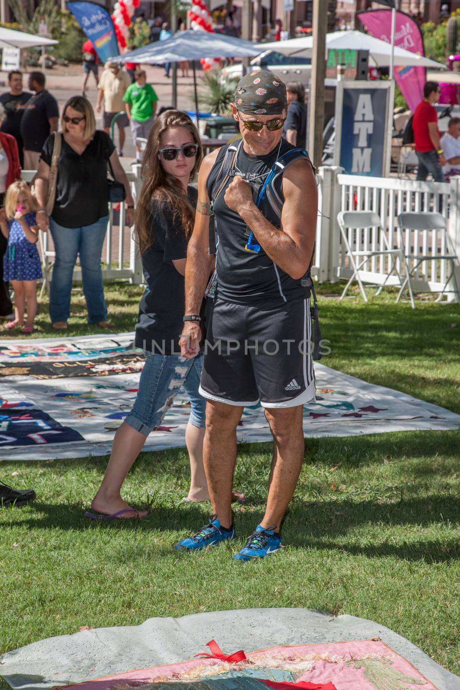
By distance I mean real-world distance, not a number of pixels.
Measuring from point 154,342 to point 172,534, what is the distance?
0.90m

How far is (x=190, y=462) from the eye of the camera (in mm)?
4652

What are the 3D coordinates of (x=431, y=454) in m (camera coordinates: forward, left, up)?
(5.19, -1.19, -0.65)

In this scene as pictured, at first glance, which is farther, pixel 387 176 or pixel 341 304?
pixel 387 176

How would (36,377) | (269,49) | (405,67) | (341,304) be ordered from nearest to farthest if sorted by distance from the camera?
(36,377)
(341,304)
(269,49)
(405,67)

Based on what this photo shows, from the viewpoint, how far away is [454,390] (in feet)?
21.7

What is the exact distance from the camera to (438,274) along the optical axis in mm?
10781

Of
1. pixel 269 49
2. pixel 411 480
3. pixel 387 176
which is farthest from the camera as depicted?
pixel 269 49

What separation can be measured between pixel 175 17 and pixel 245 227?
88.0 ft

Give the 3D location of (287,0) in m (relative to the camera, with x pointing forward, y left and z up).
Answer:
(35.84, -2.34, 14.05)

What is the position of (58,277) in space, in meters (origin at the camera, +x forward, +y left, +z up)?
(8.38, 1.63, 0.64)

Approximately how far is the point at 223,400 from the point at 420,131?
12.1m

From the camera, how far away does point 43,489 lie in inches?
181

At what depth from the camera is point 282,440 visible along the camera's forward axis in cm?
373

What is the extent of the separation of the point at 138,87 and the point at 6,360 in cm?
1340

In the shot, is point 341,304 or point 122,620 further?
point 341,304

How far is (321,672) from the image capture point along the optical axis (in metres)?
2.87

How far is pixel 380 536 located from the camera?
4102 mm

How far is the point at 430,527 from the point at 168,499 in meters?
1.32

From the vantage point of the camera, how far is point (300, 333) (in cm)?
361

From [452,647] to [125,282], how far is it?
8091mm

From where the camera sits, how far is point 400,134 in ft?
73.4

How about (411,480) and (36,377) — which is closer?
(411,480)
